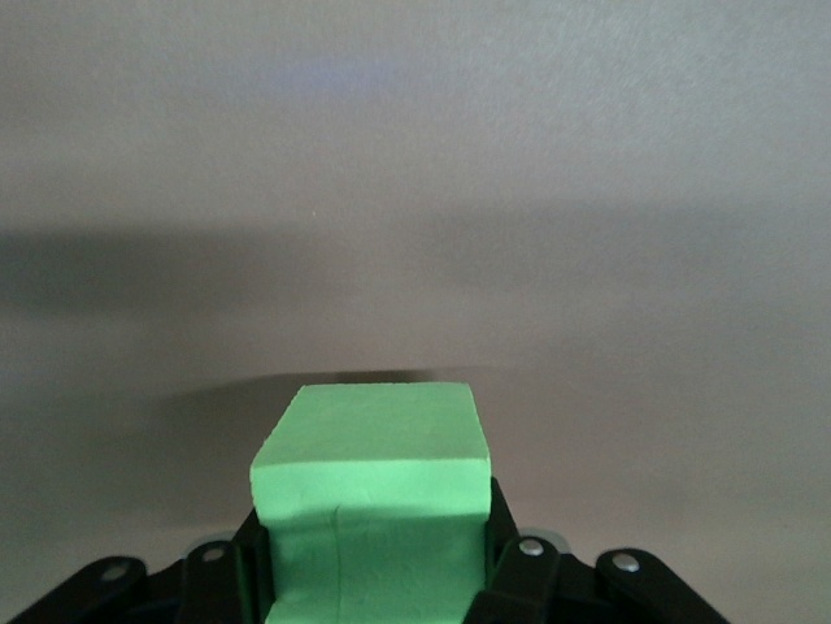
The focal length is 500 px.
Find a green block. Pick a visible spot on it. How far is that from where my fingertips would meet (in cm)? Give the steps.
Where the fingertips would meet: pixel (385, 497), depth ≈ 16.4 cm
Green block: pixel (370, 473), depth ≈ 12.0 cm
Forward = object depth − fingertip depth = 12.0 − 16.4 = -4.4 cm
Right of the fingertips ≈ -0.1 cm
Down from the fingertips ≈ -2.2 cm
Straight-line distance = √(forward² + right² + down²) = √((-4.4)² + (-0.1)² + (-2.2)²) = 4.9 cm
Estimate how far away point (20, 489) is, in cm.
20.6
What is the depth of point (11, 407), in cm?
19.6
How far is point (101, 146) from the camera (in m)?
0.170
